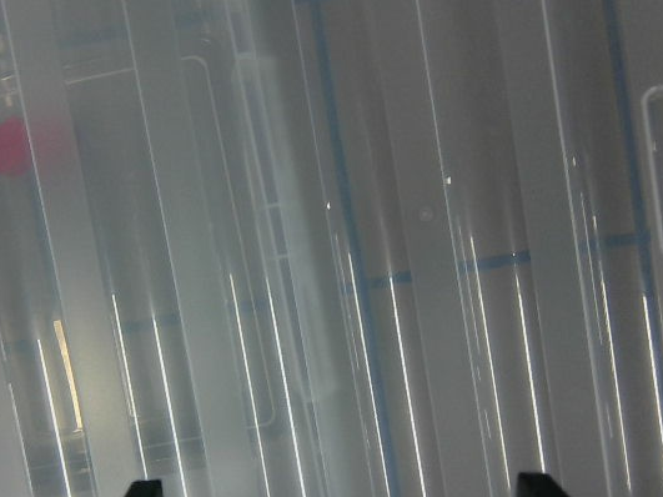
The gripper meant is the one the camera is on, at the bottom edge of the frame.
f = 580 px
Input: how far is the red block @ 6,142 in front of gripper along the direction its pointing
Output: 326 mm
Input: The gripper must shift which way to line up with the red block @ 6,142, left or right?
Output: left
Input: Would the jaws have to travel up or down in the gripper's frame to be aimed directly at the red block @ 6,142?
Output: up
